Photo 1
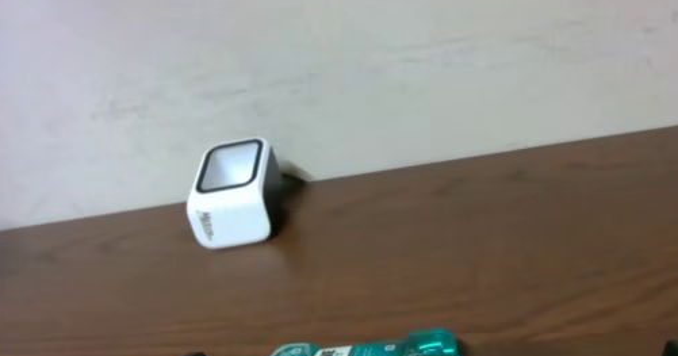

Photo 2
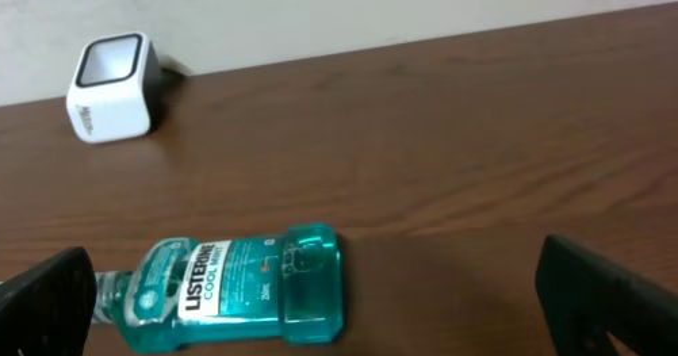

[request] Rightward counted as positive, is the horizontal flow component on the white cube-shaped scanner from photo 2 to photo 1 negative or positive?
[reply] Positive
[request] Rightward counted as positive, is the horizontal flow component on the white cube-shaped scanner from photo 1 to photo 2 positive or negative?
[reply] Negative
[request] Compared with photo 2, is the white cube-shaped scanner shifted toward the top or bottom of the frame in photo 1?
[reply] Bottom
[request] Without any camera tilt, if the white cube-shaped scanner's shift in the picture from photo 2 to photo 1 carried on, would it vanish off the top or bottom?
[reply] Bottom
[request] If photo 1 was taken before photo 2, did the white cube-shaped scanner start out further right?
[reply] Yes
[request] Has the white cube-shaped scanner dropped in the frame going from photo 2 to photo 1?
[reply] Yes
